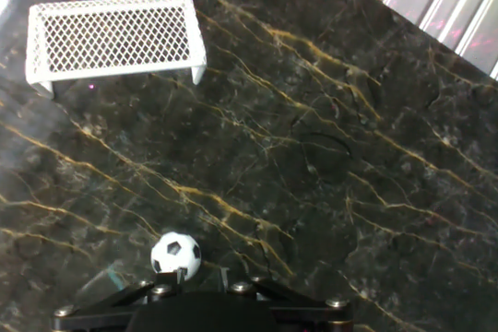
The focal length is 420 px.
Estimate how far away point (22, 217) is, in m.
0.307
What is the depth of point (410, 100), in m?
0.351
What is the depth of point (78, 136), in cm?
31.4
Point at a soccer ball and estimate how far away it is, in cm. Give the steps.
Pixel: (176, 249)
Endpoints: (152, 249), (200, 261)
Size in the image = sqrt((200 - 152)^2 + (261 - 249)^2) = 49 px
Actual size ≈ 3.6 cm
Distance from the camera = focal length * actual size / size in the image = 420 * 3.6 / 49 = 30.9 cm
